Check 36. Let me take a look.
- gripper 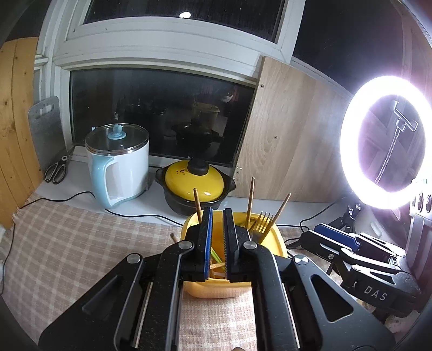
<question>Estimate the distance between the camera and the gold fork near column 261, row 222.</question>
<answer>25.1 centimeters</answer>
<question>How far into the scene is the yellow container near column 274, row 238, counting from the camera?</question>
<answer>23.0 centimeters</answer>
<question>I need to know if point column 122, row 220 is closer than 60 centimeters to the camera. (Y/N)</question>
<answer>Y</answer>
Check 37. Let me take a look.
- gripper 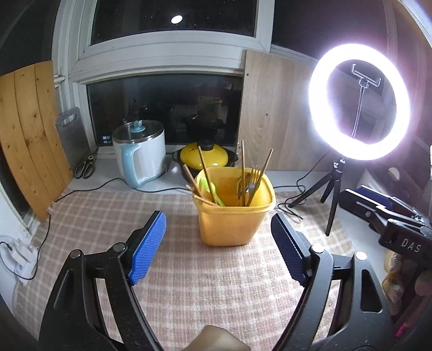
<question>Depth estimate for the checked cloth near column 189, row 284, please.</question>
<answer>26.0 centimeters</answer>
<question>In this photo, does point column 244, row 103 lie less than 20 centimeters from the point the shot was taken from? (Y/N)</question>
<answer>N</answer>
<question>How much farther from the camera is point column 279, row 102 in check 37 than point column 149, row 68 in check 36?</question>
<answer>11.7 centimeters</answer>
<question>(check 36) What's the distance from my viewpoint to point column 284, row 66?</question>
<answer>34.1 centimeters</answer>
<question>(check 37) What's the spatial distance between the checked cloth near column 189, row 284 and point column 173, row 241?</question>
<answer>10.5 centimeters</answer>
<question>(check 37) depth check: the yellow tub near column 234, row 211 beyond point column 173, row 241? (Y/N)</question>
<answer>N</answer>
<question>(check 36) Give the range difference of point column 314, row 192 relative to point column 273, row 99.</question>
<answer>17.2 centimeters</answer>
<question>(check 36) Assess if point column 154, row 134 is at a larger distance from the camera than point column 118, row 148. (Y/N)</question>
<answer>Y</answer>
